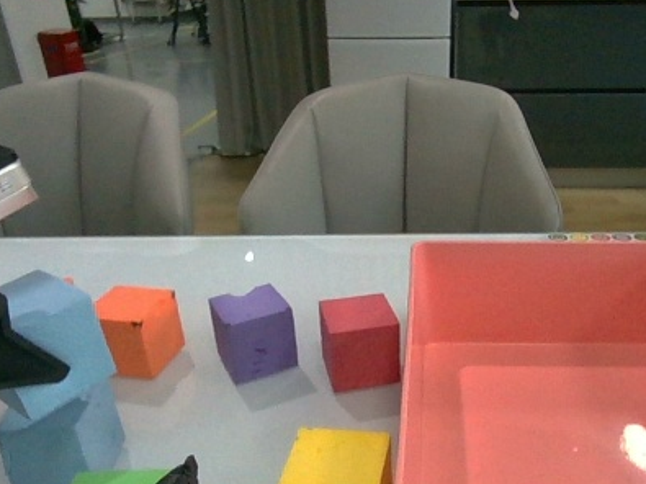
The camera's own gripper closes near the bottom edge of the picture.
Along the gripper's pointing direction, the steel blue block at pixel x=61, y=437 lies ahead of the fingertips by 10.3 inches.
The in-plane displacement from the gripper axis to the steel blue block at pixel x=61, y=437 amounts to 9.0 inches left and 8.3 inches down.
